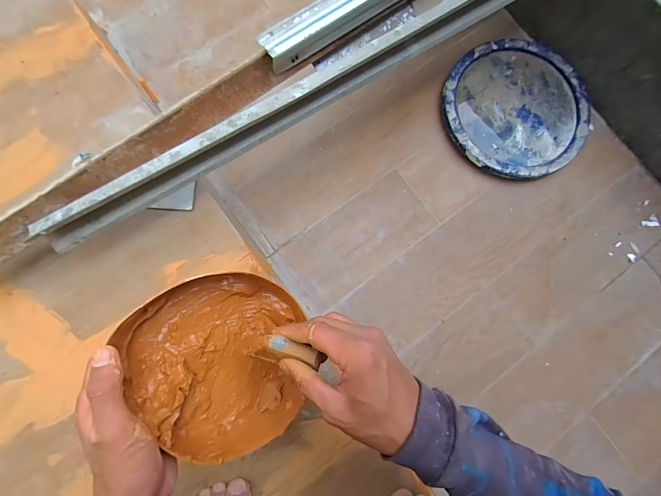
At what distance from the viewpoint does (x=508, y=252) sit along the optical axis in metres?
0.628

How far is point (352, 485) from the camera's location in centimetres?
42.7

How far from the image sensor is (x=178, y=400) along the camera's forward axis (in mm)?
280

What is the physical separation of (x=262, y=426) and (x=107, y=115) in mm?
506

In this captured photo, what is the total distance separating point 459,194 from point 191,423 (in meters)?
0.587

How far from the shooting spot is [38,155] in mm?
467

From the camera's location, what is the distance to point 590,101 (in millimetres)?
648

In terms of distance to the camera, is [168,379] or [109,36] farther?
[109,36]

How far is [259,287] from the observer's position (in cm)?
35.1

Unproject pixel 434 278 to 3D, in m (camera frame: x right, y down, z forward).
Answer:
(0.206, 0.060, 0.609)

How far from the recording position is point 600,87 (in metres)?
0.635

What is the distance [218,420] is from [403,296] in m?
0.394

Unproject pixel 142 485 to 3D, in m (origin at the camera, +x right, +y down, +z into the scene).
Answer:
(-0.137, 0.173, 0.225)

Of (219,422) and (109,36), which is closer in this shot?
(219,422)

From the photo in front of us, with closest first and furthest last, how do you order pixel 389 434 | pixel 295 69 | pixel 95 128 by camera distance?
pixel 389 434, pixel 295 69, pixel 95 128

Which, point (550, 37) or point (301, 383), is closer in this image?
point (301, 383)

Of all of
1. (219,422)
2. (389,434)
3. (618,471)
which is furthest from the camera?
(618,471)

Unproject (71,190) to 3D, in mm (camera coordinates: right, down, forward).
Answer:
(-319, -71, 379)

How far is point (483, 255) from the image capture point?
622 millimetres

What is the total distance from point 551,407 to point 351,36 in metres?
0.750

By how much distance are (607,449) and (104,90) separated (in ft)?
3.586

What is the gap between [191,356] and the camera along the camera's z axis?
0.991 ft

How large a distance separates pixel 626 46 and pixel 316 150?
59.3 cm
